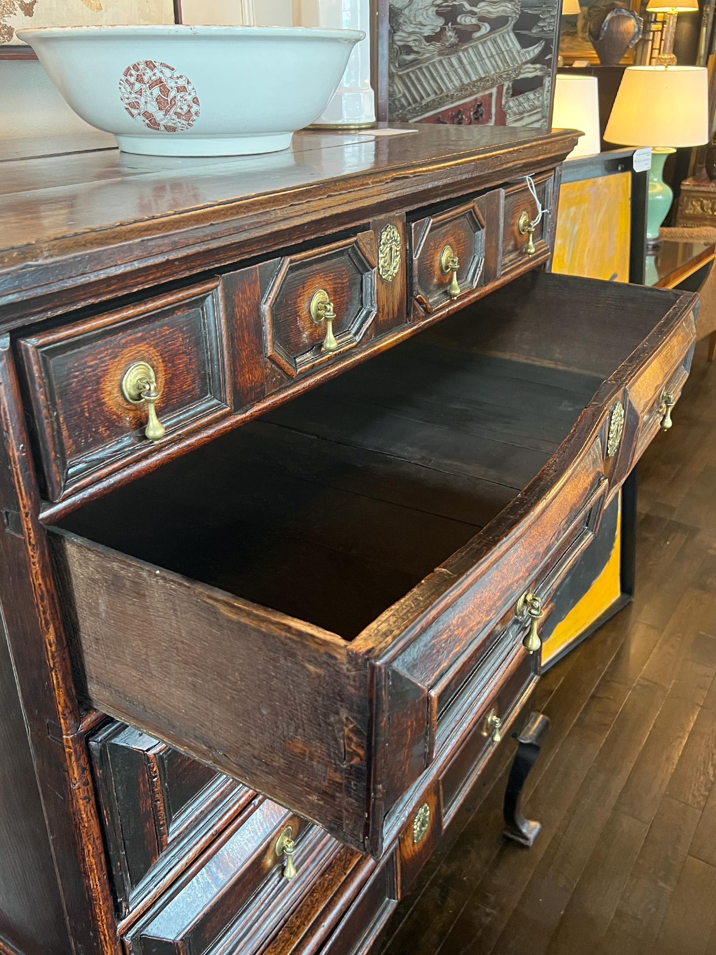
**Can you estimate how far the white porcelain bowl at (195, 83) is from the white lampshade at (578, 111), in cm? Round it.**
Roughly 208 centimetres

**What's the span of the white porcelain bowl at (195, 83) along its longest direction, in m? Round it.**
Roughly 0.35 metres

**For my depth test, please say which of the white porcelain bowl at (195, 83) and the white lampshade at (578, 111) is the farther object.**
The white lampshade

